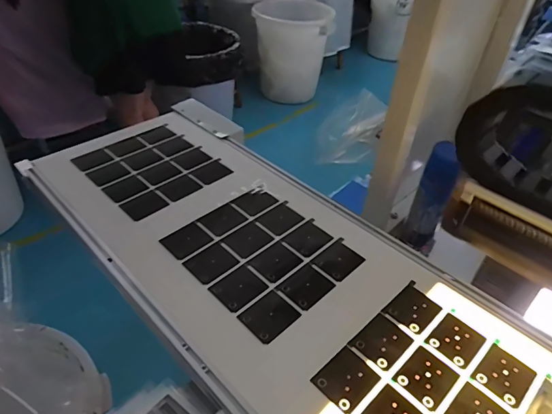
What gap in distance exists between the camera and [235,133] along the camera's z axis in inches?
33.76

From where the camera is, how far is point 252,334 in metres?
0.49

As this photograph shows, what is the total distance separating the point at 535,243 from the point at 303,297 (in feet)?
0.91

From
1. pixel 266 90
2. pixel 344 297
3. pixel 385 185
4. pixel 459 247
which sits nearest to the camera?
pixel 344 297

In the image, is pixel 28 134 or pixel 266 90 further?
pixel 266 90

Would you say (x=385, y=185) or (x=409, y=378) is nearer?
(x=409, y=378)

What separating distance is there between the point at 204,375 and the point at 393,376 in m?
0.22

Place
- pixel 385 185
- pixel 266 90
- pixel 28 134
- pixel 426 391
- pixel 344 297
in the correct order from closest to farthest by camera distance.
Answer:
1. pixel 426 391
2. pixel 344 297
3. pixel 385 185
4. pixel 28 134
5. pixel 266 90

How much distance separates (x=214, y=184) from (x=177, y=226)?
125 mm

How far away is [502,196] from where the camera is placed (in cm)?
36.0

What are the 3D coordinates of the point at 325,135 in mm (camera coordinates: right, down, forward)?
(97, -141, 780)

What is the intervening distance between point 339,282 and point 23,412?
0.52m

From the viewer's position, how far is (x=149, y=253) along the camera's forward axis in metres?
0.60

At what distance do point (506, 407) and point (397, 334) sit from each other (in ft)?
0.43

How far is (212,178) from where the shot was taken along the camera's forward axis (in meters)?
0.74

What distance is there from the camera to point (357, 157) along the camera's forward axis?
0.79 meters

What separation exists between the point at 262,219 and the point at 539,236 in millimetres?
389

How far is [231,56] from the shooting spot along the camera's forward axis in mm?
1869

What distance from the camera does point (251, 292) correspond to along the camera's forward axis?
1.768 ft

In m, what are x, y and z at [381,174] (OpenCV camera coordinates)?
(0.181, -0.056, 0.683)

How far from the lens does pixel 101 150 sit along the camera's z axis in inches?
31.77

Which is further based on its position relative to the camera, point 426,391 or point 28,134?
point 28,134

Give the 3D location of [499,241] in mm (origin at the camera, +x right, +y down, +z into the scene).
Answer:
(232, 36, 413)
